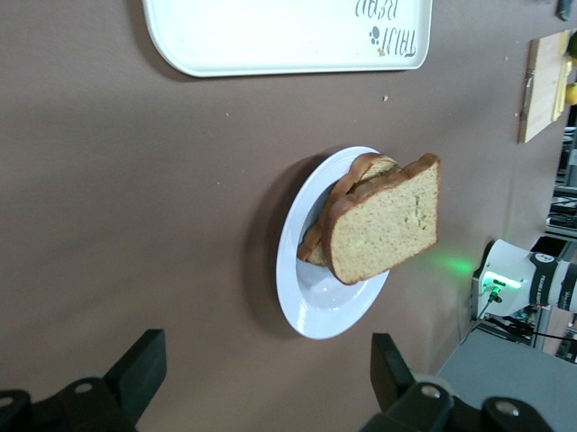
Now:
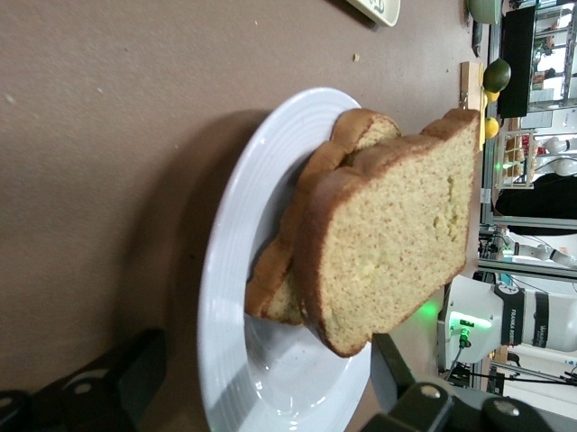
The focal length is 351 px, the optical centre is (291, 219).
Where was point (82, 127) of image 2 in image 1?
[237, 186]
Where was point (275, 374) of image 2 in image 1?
[313, 289]
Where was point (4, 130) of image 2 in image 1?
[216, 193]
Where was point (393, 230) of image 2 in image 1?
[374, 226]
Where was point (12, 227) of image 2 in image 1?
[217, 225]
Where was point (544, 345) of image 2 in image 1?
[567, 308]
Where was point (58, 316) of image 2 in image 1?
[228, 254]
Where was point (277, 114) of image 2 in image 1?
[315, 173]
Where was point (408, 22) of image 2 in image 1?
[447, 43]
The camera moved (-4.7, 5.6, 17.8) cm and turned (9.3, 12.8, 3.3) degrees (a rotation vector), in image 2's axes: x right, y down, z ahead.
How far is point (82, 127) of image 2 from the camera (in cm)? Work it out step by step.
In image 1: (237, 186)
Lens distortion: small
With the camera's turn undone = (237, 186) rotated by (-9.3, -12.8, -3.3) degrees = (152, 249)
Disparity in y = 249 − 127 = 122 px
Pixels from centre = 249 − 219 = 30 px
Depth = (focal length × move down − pixels from centre × move ahead) / disparity = (351 × 5.6 − 30 × 17.8) / 122 = (1965.6 − 534) / 122 = 1431.6 / 122 = 11.7 cm
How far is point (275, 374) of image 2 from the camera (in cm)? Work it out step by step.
In image 1: (313, 289)
Lens distortion: small
With the camera's turn undone = (313, 289) rotated by (-9.3, -12.8, -3.3) degrees = (239, 353)
Disparity in x = 239 − 275 = -36 px
Pixels from centre = 239 − 291 = -52 px
Depth = (focal length × move right − pixels from centre × move ahead) / disparity = (351 × (-4.7) − (-52) × 17.8) / (-36) = (-1649.7 − (-925.6)) / (-36) = -724.1 / (-36) = 20.1 cm
